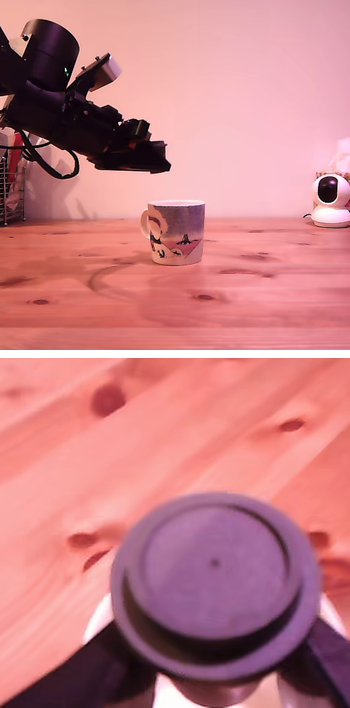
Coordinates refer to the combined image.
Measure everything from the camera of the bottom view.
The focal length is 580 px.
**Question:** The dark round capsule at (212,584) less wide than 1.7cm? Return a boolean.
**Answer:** False

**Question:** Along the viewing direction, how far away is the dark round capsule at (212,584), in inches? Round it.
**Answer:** 4in.

